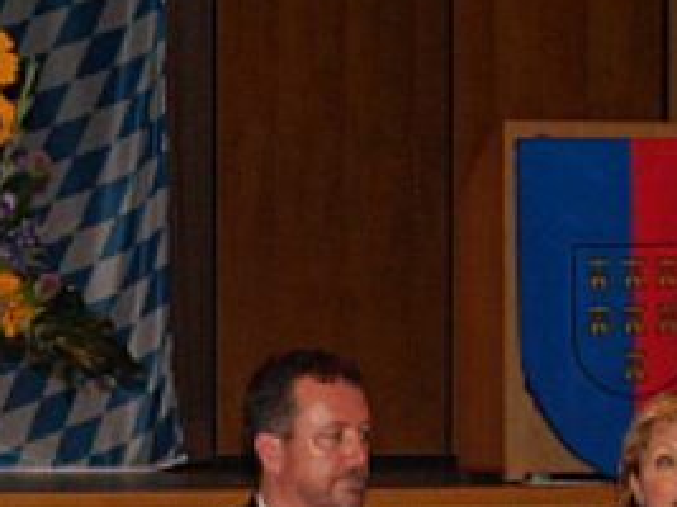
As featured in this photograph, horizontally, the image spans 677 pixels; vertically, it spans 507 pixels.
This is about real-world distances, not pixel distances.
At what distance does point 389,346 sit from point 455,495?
4128 mm

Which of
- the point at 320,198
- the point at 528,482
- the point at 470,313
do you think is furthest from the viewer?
the point at 320,198

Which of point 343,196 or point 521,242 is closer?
point 521,242

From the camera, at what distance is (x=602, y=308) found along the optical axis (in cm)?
704

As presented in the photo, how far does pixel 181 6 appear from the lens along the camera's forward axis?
9.99 metres

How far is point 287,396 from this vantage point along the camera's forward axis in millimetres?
4491

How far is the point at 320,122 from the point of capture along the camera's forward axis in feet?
32.7

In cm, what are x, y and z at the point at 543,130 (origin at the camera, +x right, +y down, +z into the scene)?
(53, -32, 711)

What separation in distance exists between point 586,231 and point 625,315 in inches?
9.5

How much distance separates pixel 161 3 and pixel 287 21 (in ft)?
2.47

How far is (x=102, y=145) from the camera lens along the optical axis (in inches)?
362

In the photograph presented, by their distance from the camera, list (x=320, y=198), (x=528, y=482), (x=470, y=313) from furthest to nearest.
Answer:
(x=320, y=198), (x=470, y=313), (x=528, y=482)

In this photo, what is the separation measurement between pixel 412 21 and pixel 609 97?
817mm

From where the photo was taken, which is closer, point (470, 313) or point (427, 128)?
point (470, 313)

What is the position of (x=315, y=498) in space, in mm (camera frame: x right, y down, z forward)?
(-37, 402, 4434)

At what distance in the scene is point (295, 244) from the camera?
391 inches

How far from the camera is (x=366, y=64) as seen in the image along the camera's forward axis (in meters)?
10.1

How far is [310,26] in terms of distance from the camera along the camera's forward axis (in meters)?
9.94

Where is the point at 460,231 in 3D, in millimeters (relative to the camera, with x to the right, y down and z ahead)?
(387, -68, 8662)

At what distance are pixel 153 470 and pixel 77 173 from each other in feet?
3.57

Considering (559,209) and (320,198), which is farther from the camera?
(320,198)

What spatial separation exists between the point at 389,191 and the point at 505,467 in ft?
10.4

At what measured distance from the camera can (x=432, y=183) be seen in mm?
10163
